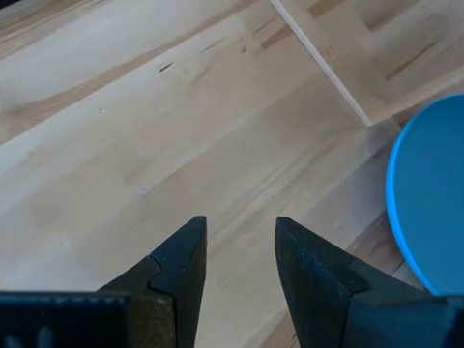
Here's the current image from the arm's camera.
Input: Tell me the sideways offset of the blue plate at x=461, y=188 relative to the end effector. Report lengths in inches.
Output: right 8.7
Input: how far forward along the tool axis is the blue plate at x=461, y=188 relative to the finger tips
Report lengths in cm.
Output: 17.5
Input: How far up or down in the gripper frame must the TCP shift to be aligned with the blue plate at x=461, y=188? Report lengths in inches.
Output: down 2.1
